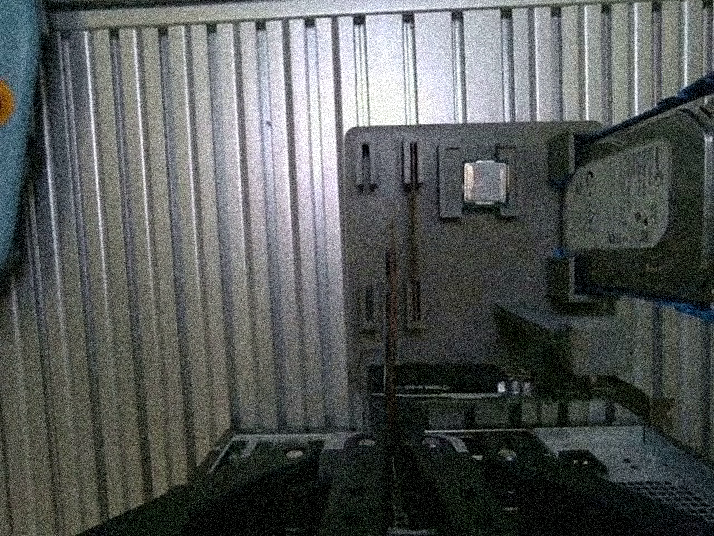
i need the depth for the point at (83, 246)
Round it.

It's about 36 cm away.

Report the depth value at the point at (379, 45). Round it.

35 cm.

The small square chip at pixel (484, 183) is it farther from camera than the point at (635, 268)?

Yes

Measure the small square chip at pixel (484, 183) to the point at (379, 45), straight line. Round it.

About 14 cm.

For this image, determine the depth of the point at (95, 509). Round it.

Its depth is about 38 cm.

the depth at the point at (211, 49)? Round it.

About 35 cm.

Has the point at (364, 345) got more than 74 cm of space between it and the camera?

No

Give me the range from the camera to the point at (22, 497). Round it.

Looks like 38 cm.

